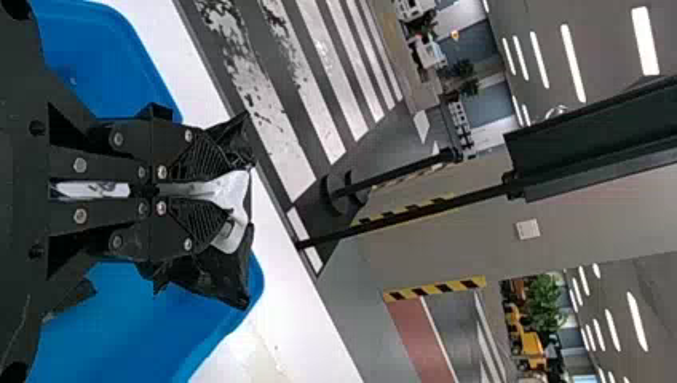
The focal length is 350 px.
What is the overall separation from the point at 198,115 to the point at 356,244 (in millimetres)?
2263

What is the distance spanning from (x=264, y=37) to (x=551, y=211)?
2202 mm

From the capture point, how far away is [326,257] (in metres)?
2.211

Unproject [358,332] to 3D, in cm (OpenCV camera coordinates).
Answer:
(13.0, 95.6, 230.6)

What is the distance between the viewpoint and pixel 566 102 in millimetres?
6404

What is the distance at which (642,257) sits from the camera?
16.401 feet

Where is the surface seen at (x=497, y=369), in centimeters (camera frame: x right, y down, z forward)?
(307.9, 349.4, 666.3)

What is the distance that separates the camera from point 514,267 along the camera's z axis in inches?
93.38

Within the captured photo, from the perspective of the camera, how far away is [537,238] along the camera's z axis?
2.264m

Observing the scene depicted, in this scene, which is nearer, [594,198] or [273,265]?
[273,265]

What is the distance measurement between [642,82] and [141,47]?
2.137 metres

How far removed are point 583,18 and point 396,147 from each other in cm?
299.3

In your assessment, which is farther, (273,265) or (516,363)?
(516,363)

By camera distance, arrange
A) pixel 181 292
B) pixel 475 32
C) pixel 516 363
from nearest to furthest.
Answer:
pixel 181 292 → pixel 516 363 → pixel 475 32

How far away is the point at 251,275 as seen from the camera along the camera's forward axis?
1.265 ft

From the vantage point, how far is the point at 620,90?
13.440 feet

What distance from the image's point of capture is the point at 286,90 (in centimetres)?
239.4
